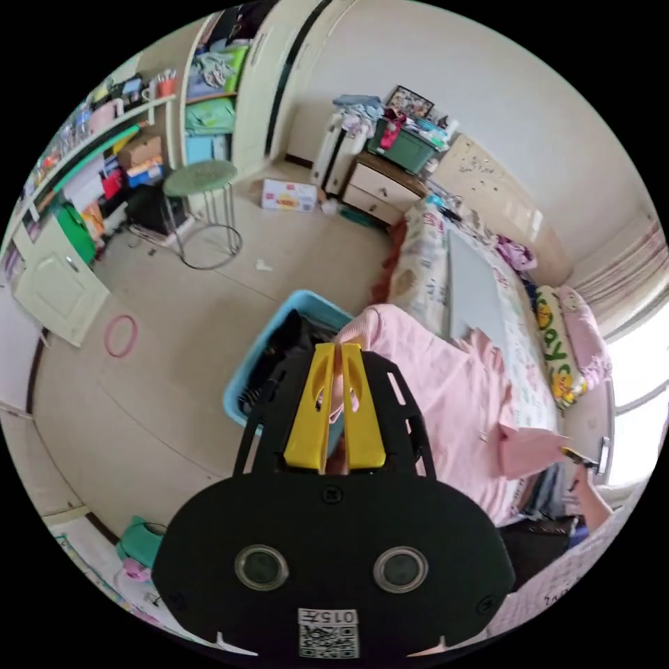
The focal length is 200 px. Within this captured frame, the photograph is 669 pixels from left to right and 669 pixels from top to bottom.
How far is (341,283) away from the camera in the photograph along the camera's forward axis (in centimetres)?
119.1

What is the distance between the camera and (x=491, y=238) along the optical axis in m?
1.210

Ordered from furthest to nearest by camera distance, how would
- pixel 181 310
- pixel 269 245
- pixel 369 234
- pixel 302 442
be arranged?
pixel 369 234 > pixel 269 245 > pixel 181 310 > pixel 302 442

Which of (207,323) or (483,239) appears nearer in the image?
(207,323)

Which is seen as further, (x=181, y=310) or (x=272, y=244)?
(x=272, y=244)

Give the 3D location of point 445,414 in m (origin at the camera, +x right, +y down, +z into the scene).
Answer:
(0.343, 0.232, 0.541)

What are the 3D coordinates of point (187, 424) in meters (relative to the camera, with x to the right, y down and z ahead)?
(-0.707, 0.391, 0.710)

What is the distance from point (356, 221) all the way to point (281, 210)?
63.0 cm

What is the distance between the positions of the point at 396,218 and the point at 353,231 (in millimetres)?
370

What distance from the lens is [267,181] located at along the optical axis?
3.418ft

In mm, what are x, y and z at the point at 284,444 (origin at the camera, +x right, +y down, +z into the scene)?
(-20, 38, 65)

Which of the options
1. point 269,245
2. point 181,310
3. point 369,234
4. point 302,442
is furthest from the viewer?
point 369,234

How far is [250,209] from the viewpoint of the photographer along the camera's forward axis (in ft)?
3.885

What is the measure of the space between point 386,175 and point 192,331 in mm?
1586

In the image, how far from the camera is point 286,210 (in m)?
1.280

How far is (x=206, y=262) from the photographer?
96.3cm

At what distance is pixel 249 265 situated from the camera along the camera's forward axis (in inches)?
40.96

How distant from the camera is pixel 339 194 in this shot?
1367 mm

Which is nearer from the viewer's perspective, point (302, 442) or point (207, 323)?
point (302, 442)

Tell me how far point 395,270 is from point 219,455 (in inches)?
48.92

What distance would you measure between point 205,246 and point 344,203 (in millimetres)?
1135

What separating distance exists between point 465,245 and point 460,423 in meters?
1.175

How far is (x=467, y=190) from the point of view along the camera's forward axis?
1219 mm
